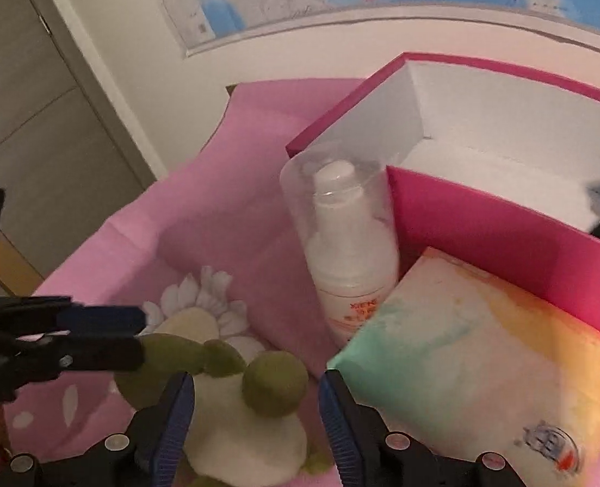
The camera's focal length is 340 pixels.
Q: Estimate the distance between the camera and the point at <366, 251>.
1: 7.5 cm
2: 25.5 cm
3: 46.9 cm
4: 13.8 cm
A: 4
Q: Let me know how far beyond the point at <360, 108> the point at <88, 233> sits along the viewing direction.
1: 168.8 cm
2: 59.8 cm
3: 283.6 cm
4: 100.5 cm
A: 4
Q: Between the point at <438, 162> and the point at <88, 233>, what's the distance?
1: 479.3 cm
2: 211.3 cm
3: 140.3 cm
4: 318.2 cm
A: 3
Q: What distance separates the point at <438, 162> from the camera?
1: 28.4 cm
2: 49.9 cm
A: 1
